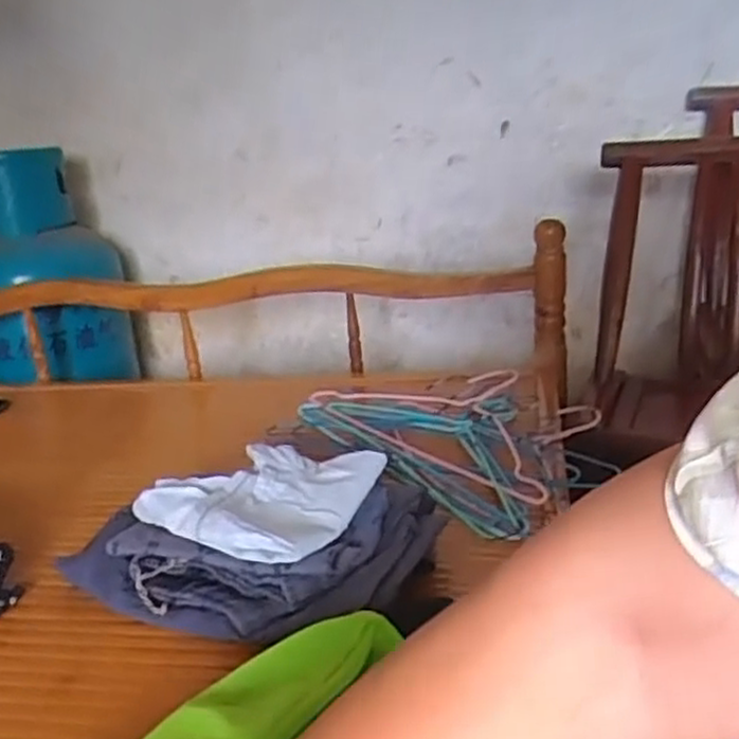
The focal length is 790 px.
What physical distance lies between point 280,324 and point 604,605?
1.470 meters

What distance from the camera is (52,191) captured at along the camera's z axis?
4.838ft

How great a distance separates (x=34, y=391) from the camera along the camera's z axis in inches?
50.59

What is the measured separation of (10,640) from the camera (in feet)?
2.217

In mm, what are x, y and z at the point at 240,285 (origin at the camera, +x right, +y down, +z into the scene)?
(-199, -130, 1223)

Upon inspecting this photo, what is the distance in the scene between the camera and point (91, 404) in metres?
1.196

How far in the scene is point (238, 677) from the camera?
51.7 cm

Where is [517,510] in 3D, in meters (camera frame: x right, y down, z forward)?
(0.144, 0.138, 0.769)

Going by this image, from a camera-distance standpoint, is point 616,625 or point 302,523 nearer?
point 616,625

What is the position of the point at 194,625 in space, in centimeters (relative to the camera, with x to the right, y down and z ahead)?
(-14.5, 21.2, 65.3)

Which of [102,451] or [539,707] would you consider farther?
[102,451]

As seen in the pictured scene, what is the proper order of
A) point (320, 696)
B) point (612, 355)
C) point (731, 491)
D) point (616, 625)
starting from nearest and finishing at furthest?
1. point (731, 491)
2. point (616, 625)
3. point (320, 696)
4. point (612, 355)

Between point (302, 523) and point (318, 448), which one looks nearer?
point (302, 523)

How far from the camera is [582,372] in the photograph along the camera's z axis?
5.543 ft

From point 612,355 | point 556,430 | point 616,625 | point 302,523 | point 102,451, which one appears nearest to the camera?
point 616,625

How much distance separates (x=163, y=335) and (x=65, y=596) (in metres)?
1.136

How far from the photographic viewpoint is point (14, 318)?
1.373m

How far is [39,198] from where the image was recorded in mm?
1472

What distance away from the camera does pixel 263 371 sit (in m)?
1.790

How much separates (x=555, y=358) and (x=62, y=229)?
3.155 ft

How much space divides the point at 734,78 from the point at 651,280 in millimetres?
859

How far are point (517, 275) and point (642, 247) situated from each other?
1.442ft

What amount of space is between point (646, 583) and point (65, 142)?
60.66 inches
